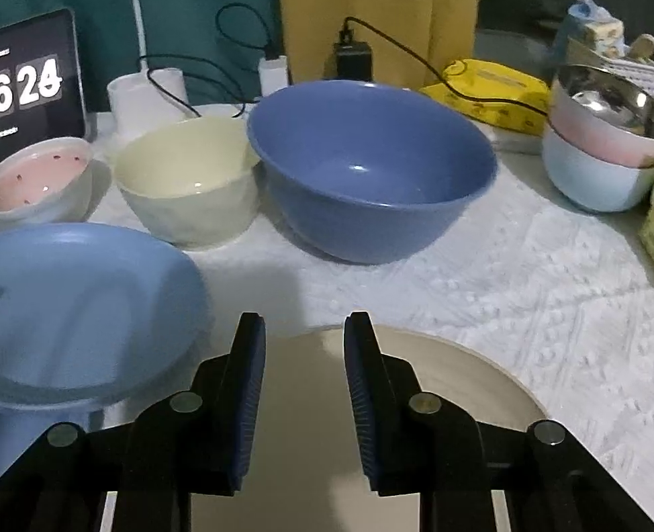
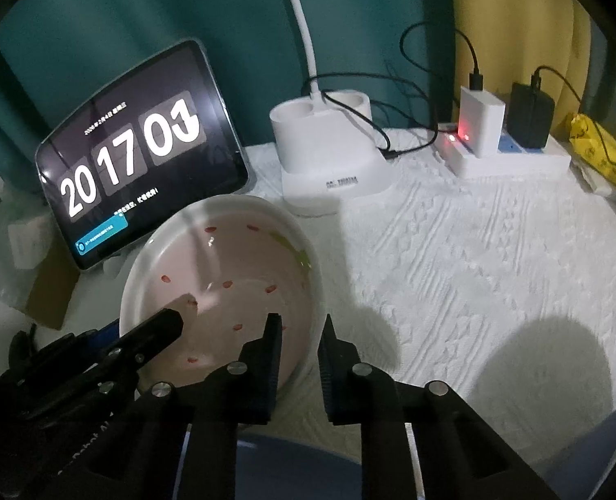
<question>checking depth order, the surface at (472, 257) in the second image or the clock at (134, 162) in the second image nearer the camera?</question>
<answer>The surface at (472, 257) in the second image</answer>
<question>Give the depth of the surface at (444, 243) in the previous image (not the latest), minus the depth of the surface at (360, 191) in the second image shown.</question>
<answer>3.8 inches</answer>
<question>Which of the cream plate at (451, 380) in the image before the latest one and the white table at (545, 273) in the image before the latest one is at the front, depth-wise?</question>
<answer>The cream plate</answer>
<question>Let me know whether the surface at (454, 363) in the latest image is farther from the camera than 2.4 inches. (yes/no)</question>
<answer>Yes</answer>
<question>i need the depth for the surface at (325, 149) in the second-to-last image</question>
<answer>12.7 inches</answer>
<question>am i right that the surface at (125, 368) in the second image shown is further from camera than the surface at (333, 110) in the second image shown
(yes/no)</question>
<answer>No</answer>
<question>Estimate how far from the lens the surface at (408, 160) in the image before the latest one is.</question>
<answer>12.6 inches</answer>
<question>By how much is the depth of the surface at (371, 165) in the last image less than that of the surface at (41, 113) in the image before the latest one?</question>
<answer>6.2 inches</answer>
